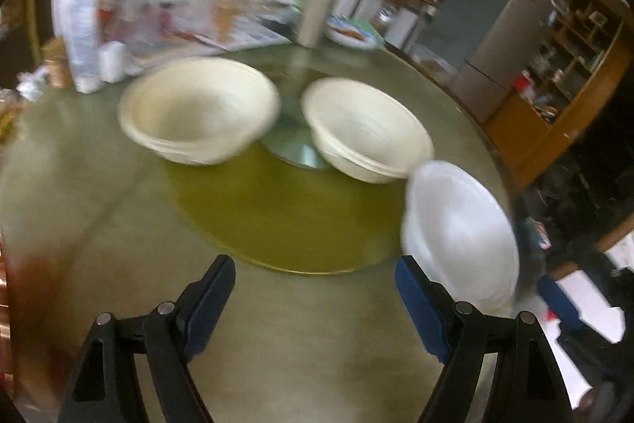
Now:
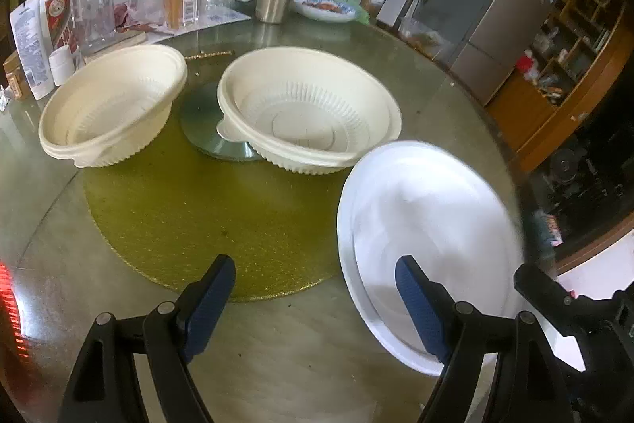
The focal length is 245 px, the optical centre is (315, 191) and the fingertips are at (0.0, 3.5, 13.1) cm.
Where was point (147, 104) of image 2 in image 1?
[234, 114]
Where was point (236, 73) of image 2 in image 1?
[315, 98]
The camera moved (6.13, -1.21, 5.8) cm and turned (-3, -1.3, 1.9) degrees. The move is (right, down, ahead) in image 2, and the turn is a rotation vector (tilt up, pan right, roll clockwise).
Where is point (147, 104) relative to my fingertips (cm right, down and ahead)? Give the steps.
Match in image 1: (234, 114)
Lens distortion: too large to triangulate
Depth ~ 18.4 cm
Right of the camera ~ -16.2 cm
Down from the camera ~ -8.4 cm
From the fingertips = (right, down, depth) - fingertips = (-16.2, -8.4, 18.4) - (0.0, 3.5, 13.1) = (-16.2, -11.9, 5.3) cm
Between the fingers? no
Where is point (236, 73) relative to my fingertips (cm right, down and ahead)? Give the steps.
Match in image 1: (315, 98)
Lens distortion: too large to triangulate
Depth ~ 17.1 cm
Right of the camera ~ -6.2 cm
Down from the camera ~ -9.3 cm
From the fingertips = (right, down, depth) - fingertips = (-6.2, -9.3, 17.1) - (0.0, 3.5, 13.1) = (-6.2, -12.8, 4.0) cm
Between the fingers? no
